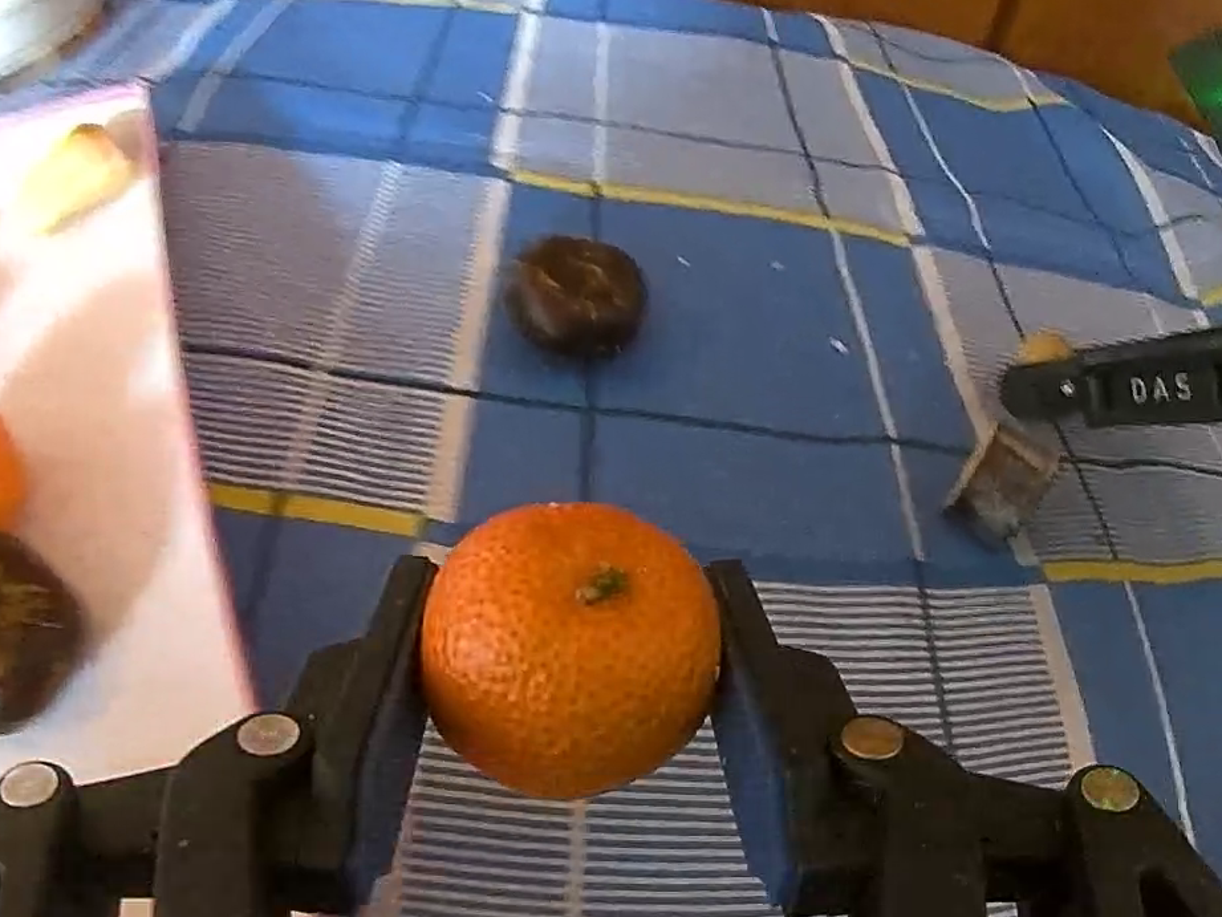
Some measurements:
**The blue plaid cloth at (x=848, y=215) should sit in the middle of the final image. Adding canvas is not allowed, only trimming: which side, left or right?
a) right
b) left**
b) left

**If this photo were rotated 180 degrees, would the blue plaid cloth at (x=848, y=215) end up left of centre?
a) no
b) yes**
b) yes

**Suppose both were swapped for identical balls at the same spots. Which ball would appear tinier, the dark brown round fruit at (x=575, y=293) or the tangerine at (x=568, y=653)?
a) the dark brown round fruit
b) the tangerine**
a) the dark brown round fruit

